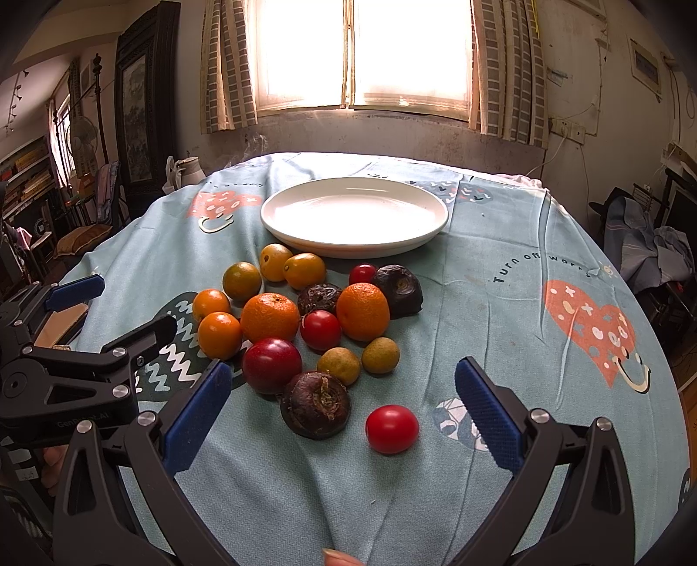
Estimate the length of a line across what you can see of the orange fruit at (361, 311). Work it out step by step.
Physical size ≈ 3.9 cm
Edge pixels: (338, 320), (387, 303)
Size in the image = √((387 − 338)² + (320 − 303)²) = 52 px
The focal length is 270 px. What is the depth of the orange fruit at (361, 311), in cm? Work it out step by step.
Distance = focal length × physical size / size in the image = 270 × 3.9 / 52 = 20.2 cm
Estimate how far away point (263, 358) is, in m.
0.161
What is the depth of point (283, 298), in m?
0.204
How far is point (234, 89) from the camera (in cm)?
96.1
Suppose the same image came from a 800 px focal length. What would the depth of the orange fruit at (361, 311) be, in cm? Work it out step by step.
Distance = focal length × physical size / size in the image = 800 × 3.9 / 52 = 60.0 cm
